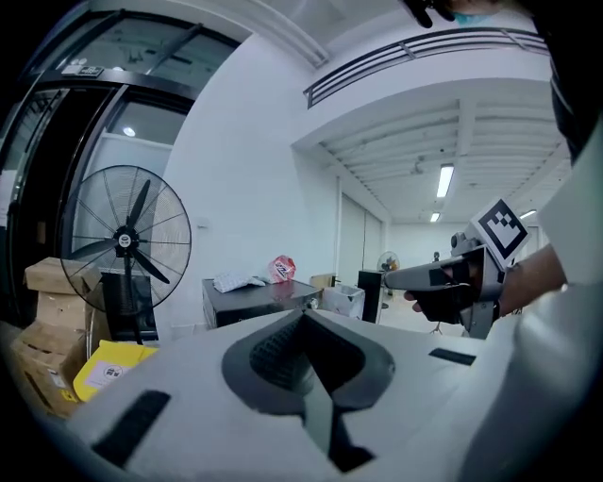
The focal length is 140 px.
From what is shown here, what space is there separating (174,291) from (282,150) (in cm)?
180.4

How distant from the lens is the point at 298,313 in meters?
0.10

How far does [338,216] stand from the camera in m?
2.39

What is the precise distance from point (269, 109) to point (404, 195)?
3.50 metres

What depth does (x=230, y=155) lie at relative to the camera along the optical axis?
1126 mm

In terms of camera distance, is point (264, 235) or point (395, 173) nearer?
point (264, 235)

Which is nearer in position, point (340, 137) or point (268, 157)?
point (268, 157)

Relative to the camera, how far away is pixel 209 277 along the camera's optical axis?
3.392ft

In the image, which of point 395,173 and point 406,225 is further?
point 406,225

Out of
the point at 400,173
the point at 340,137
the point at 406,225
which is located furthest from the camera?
the point at 406,225

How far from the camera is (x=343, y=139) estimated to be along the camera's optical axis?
173.8 centimetres

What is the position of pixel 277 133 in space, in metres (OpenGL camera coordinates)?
(-0.290, 1.316, -1.487)

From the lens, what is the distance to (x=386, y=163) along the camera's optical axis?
2079mm

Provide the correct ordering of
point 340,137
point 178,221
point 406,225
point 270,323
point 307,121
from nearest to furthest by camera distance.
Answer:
point 270,323 < point 178,221 < point 307,121 < point 340,137 < point 406,225

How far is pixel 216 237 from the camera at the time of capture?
1087 millimetres

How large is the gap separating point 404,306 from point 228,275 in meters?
3.95

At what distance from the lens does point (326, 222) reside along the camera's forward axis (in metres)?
2.18

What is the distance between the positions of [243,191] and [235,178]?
0.477 feet

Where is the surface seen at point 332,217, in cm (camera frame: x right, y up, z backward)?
(51.4, 39.1, -230.4)

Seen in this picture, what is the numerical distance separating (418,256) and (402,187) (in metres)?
3.01

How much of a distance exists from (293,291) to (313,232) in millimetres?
1274

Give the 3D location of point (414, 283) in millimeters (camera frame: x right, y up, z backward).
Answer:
(136, -51, -141)

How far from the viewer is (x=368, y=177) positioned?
267.7 centimetres
